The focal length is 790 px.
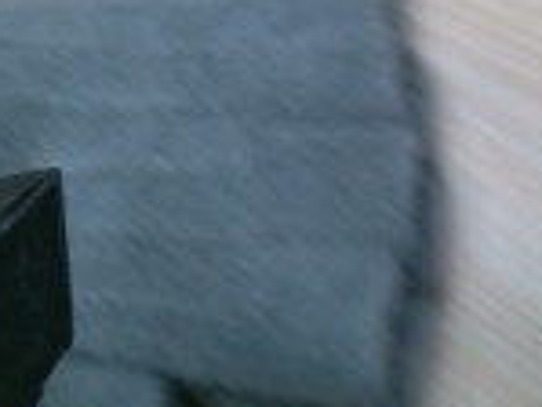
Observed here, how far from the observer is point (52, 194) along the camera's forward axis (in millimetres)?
87

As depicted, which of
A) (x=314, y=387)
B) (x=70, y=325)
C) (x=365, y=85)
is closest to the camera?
(x=70, y=325)

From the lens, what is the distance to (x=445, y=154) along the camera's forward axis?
152mm

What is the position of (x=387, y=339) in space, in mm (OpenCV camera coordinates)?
(21, 24, 139)

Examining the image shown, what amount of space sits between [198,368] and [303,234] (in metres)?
0.03

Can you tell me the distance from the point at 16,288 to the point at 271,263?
0.06 m

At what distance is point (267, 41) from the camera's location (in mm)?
155

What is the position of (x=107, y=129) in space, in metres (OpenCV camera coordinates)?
(-0.031, -0.015, 0.155)

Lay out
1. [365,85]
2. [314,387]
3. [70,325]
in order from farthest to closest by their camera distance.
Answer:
[365,85]
[314,387]
[70,325]

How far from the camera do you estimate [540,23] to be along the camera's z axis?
16.1cm

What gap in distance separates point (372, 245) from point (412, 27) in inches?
2.24

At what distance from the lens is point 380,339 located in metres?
0.13

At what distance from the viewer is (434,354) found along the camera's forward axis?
13.6 cm

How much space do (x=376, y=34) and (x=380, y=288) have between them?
5.3 cm

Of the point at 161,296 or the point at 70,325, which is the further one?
the point at 161,296

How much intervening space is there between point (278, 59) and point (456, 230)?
0.155 feet

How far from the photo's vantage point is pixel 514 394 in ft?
0.43

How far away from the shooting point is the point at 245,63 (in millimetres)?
155

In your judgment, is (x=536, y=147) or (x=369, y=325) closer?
(x=369, y=325)

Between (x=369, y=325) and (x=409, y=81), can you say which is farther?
(x=409, y=81)

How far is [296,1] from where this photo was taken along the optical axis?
0.16 m

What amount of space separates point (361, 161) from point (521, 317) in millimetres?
39

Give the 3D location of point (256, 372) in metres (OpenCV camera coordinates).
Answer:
(-0.002, 0.027, 0.128)
